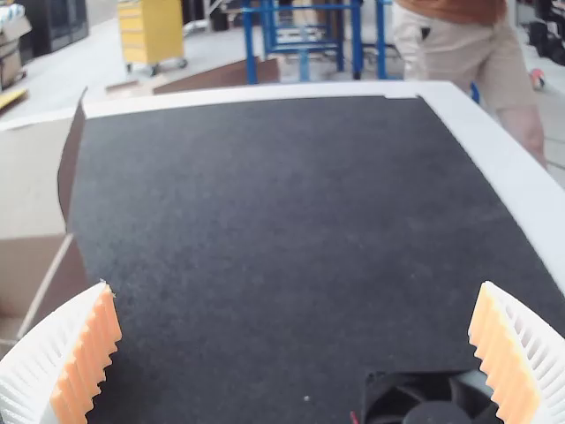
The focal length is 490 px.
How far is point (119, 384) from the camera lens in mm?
330

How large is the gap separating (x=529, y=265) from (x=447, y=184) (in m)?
0.19

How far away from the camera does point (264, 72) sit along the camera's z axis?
235.3 centimetres

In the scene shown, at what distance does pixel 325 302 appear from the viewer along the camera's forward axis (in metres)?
0.41

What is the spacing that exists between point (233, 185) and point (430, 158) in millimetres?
272

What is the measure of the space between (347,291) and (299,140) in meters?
0.36

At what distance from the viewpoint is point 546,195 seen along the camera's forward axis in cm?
54.1

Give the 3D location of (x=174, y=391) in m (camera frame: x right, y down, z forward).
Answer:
(-0.083, 0.123, 0.325)

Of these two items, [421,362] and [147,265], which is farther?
[147,265]

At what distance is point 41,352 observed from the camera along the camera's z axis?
93 mm

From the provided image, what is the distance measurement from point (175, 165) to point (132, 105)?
1.352 feet

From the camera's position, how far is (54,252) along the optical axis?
0.36m

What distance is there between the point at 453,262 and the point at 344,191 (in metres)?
0.18

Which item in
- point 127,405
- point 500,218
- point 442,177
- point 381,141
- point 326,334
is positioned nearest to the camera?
point 127,405

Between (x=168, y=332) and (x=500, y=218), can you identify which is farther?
(x=500, y=218)

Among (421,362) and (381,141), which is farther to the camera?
(381,141)

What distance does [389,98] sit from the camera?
0.91 m

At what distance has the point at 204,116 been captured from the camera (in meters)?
0.88

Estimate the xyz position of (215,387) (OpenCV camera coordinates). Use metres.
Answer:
(-0.053, 0.118, 0.329)

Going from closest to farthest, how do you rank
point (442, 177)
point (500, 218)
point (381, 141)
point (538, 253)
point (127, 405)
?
point (127, 405)
point (538, 253)
point (500, 218)
point (442, 177)
point (381, 141)

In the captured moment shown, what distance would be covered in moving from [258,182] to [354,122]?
259 mm

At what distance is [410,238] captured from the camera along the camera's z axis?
0.48 metres

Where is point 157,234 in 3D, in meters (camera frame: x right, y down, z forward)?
(-0.144, 0.013, 0.519)
